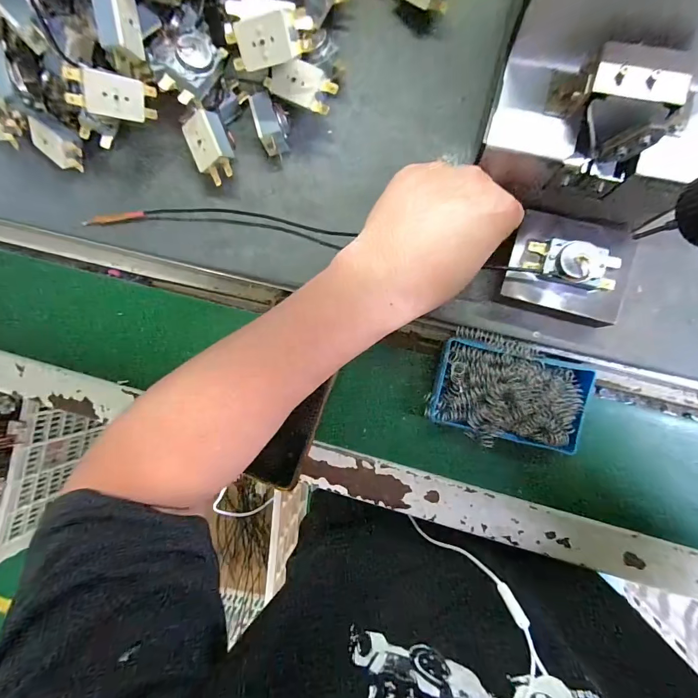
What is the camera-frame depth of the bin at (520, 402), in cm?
30.4
